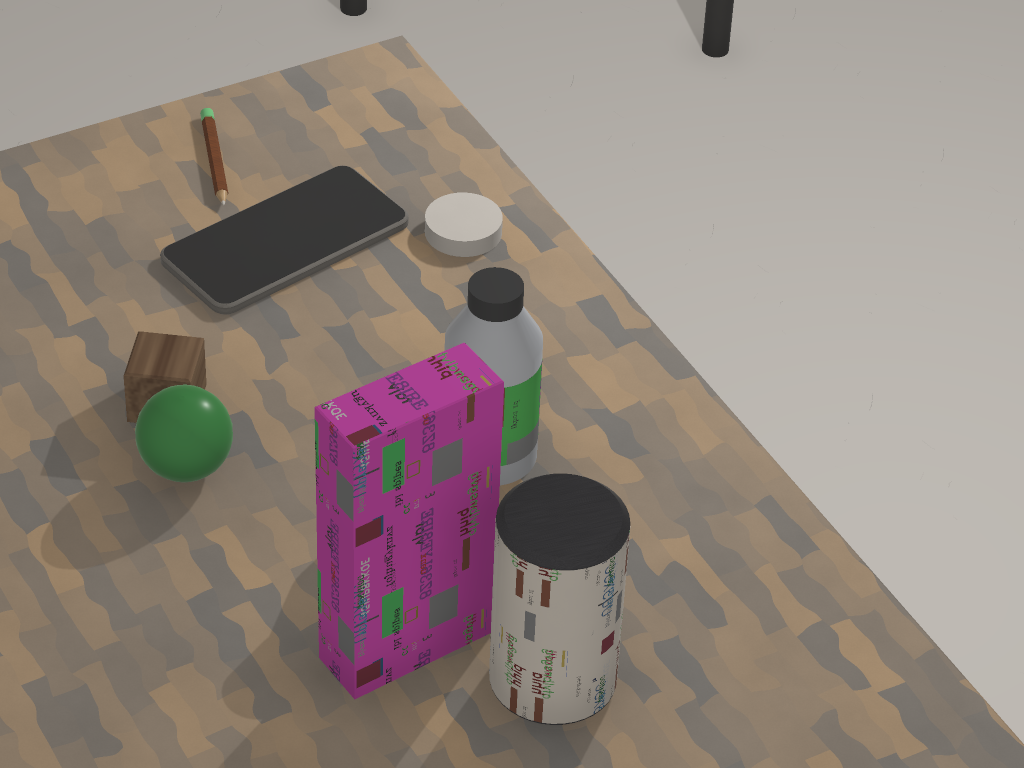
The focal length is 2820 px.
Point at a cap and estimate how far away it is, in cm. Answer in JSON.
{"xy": [463, 224], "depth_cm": 171.5}
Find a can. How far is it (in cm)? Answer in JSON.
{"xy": [558, 597], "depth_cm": 136.9}
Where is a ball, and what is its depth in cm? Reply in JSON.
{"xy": [184, 433], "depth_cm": 152.3}
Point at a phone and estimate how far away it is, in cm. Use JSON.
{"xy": [283, 239], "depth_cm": 170.5}
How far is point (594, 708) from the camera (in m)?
1.435
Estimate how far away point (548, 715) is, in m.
1.428
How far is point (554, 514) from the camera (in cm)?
137.8
